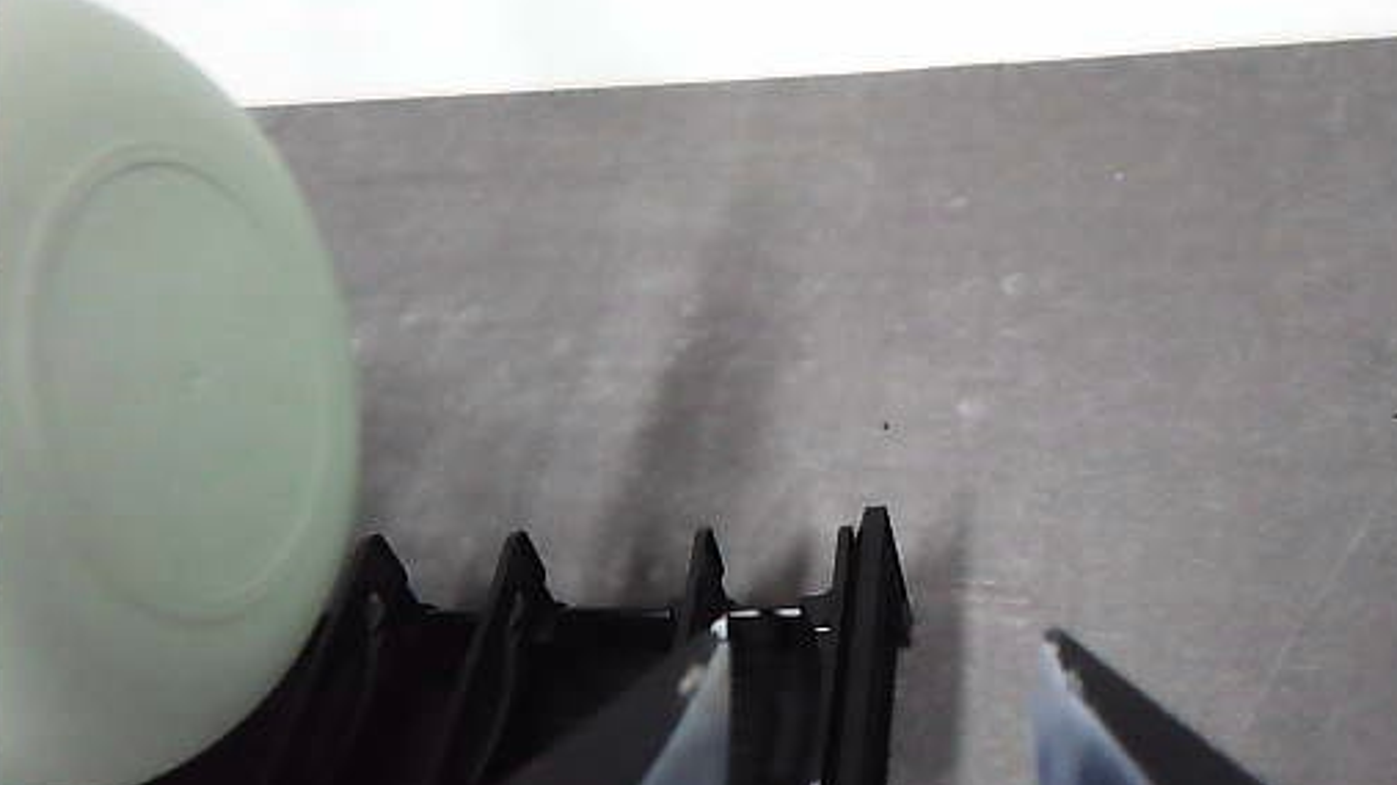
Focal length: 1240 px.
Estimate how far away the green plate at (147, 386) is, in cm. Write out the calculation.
Actual size ≈ 19.3 cm
Opposite edges: (170, 45), (170, 769)
Apparent size = 769 - 45 = 724 px
Depth = focal length × actual size / apparent size = 1240 × 19.3 / 724 = 33.1 cm
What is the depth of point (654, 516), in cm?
55.8
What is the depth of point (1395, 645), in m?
0.47
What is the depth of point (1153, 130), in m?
0.69
